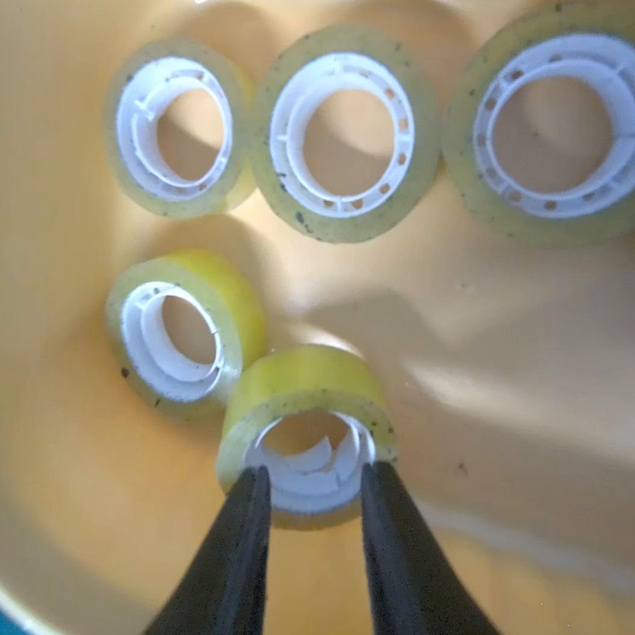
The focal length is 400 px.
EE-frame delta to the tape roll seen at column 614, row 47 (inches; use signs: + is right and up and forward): (2.3, 3.5, 0.9)
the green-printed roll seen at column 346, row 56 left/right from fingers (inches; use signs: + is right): 0.3
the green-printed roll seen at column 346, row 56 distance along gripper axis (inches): 1.4
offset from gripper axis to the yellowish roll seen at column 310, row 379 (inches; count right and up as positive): (0.0, 1.0)
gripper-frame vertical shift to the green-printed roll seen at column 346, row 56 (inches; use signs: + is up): 3.5
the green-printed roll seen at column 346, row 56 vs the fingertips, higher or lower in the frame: higher
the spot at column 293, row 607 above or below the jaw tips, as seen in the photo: below
